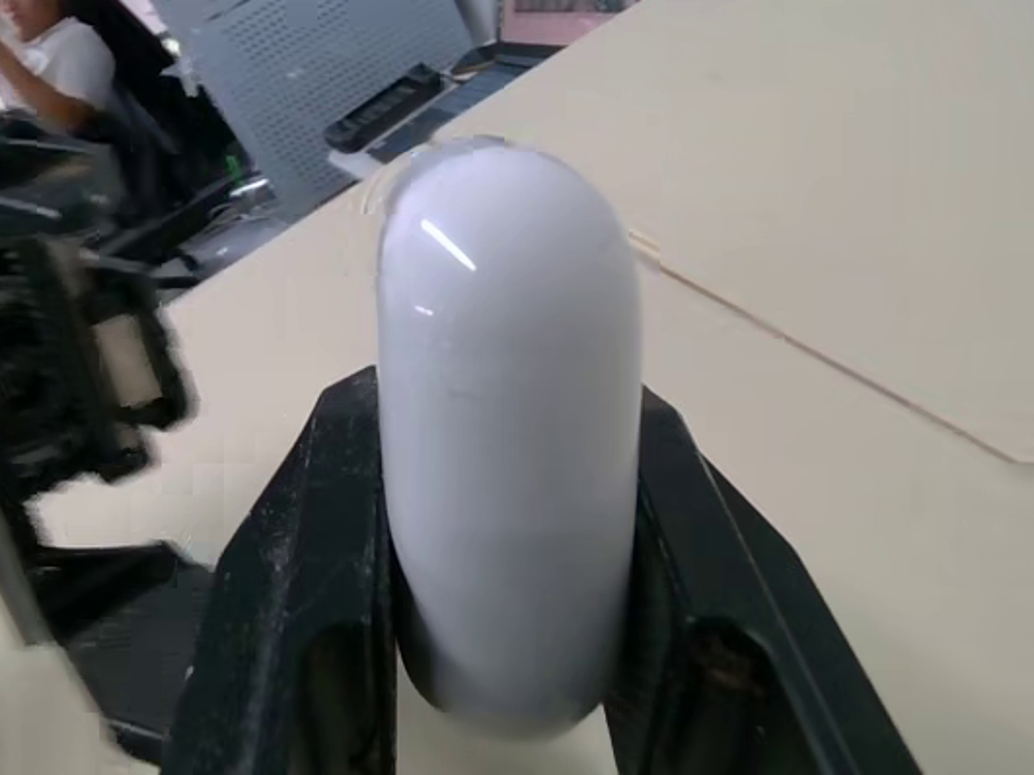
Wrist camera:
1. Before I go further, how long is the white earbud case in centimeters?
about 5.1 cm
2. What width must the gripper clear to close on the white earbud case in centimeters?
about 2.2 cm
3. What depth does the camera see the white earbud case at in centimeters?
about 5.8 cm
